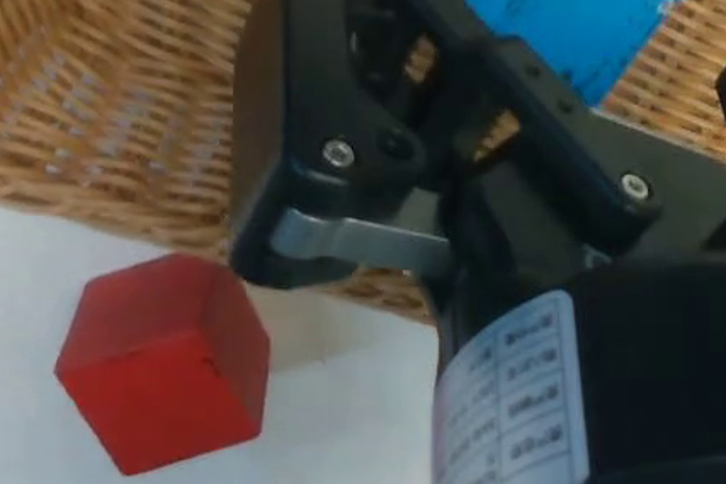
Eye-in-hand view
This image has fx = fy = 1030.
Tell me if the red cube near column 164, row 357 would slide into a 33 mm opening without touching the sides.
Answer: no
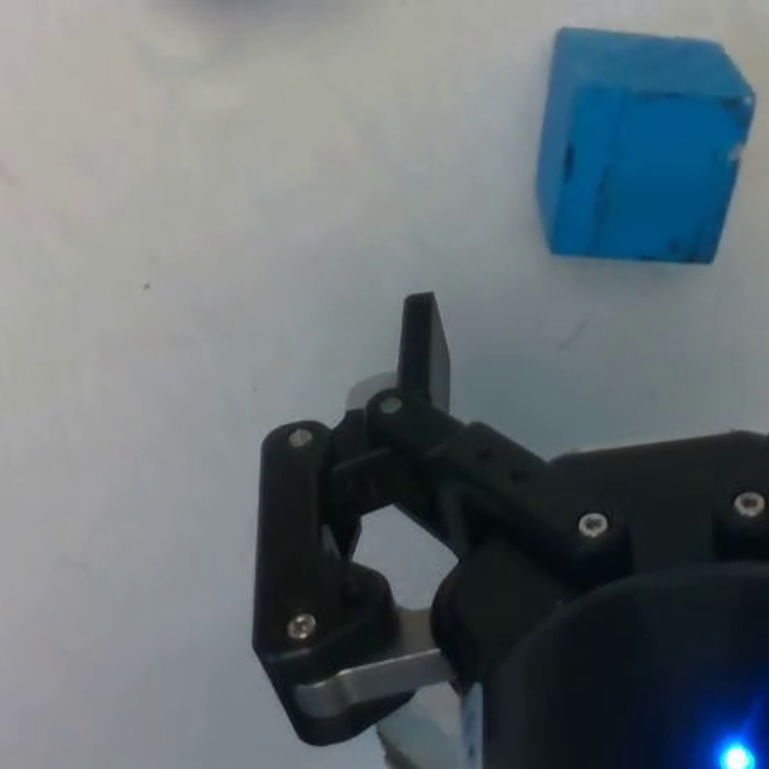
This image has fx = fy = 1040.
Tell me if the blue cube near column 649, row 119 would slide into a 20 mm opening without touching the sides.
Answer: no
